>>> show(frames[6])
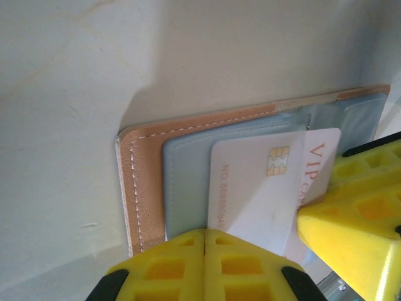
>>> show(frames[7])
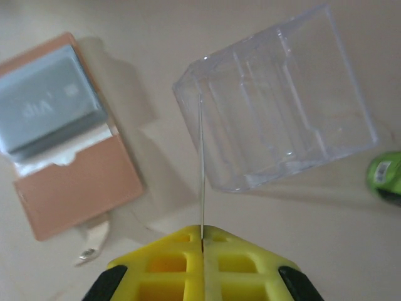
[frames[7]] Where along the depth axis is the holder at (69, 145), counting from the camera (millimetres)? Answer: 218 millimeters
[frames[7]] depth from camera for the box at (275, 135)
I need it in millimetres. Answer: 228 millimeters
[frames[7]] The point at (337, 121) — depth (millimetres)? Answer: 228 millimeters
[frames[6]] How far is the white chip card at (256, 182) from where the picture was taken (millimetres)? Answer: 89 millimeters
